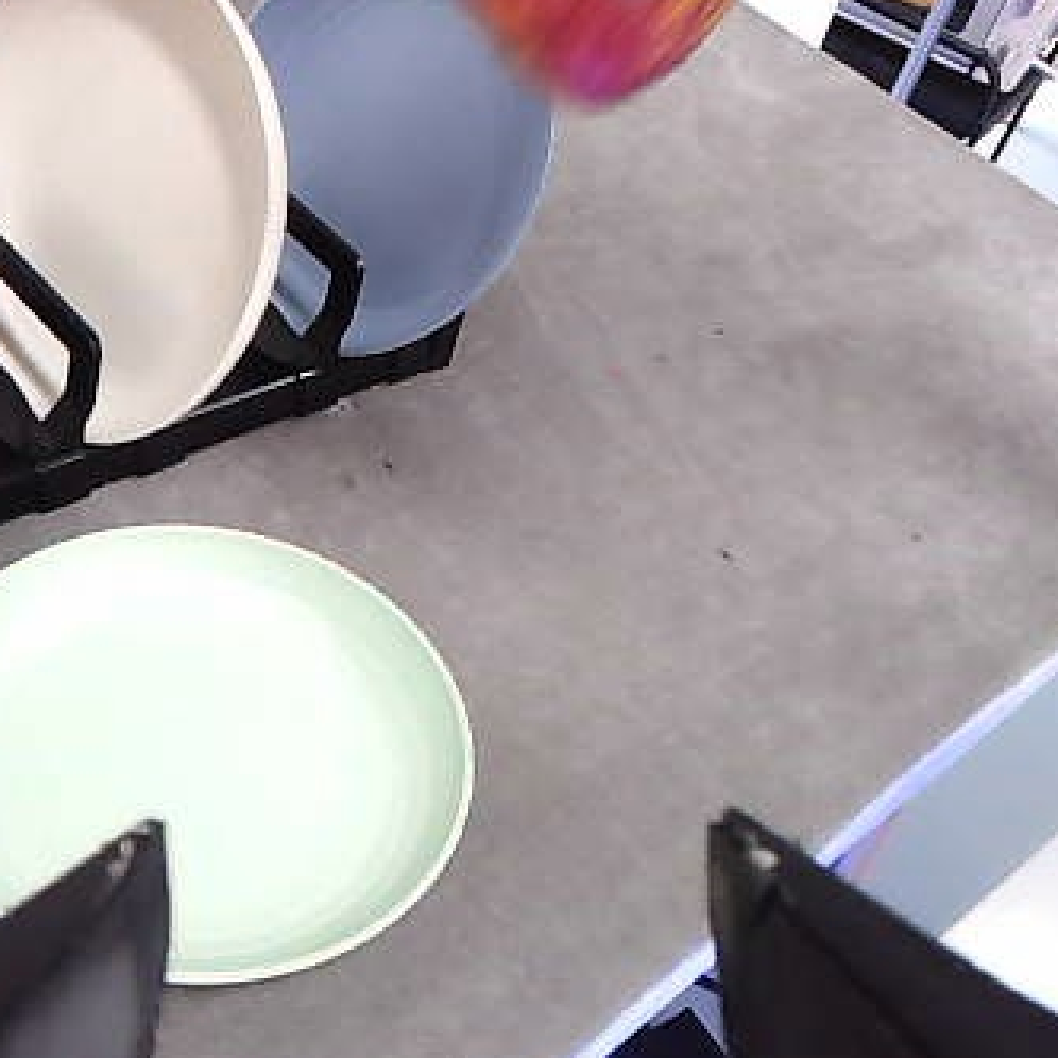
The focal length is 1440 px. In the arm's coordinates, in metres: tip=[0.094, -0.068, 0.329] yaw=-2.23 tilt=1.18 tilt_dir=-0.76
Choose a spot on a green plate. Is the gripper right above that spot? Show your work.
Green plate: at (186, 744)
Going straight down, the gripper lands: below the image
Error right in the image ≈ -0.022 m
Error up in the image ≈ 0.261 m
Image right, in the arm's axes = (cos(yaw), sin(yaw)) = (cos(-2.23), sin(-2.23)) = (-0.612, -0.790)
Image up, in the arm's axes = (-sin(yaw), cos(yaw)) = (0.790, -0.612)
Move = error right * image right + error up * image up = -0.022 * (-0.612, -0.790) + 0.261 * (0.790, -0.612) = (0.220, -0.142) m
Target = tip + move = (0.094, -0.068) + (0.220, -0.142) = (0.314, -0.210) m
Length of the move = sqrt(0.220^2 + (-0.142)^2) = 0.262 m
Lined up (within 0.02 m)? 0.262 >= 0.02, so no
